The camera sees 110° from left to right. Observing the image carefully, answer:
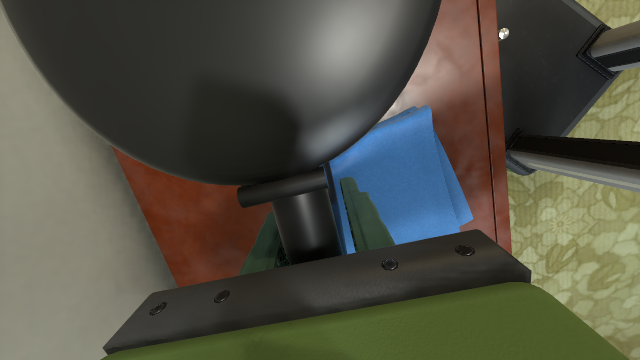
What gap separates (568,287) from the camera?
121.2 centimetres

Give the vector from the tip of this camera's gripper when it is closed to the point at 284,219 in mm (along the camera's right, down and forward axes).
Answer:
(-15, 1, -99)

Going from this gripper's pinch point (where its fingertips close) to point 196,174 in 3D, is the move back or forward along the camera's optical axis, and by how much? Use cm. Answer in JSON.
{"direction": "back", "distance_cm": 11.6}

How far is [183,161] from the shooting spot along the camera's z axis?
0.220 ft

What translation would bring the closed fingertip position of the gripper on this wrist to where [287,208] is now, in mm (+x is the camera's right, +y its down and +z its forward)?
(-13, -3, -101)

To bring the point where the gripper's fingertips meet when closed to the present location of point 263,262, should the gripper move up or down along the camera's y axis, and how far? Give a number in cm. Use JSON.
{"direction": "down", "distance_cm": 2.1}

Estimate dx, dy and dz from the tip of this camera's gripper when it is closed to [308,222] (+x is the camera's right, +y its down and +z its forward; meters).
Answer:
(-0.005, 0.002, -0.100)

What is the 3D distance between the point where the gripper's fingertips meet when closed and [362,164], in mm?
86

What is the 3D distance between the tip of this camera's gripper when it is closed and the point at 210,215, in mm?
180

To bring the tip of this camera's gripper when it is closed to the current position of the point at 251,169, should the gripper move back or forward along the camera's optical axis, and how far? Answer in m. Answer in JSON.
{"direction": "back", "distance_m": 0.118}

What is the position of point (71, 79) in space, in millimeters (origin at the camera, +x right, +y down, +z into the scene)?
(-67, -27, 61)

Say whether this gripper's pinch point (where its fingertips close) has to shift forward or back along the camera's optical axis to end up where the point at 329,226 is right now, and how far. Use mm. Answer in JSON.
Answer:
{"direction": "back", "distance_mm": 95}

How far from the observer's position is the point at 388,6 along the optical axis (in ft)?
0.180

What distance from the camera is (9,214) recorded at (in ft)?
0.637

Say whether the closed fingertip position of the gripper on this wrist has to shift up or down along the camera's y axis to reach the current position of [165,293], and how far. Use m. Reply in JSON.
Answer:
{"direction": "down", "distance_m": 0.024}

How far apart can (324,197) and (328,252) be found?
0.070ft

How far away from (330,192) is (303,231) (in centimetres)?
13.7

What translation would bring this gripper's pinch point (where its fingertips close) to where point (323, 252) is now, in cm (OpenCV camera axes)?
(0.0, 1.4, -9.7)

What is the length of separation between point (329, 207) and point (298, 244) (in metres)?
0.019

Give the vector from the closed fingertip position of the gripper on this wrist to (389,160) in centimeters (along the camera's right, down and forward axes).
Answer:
(7.5, -3.5, 6.4)
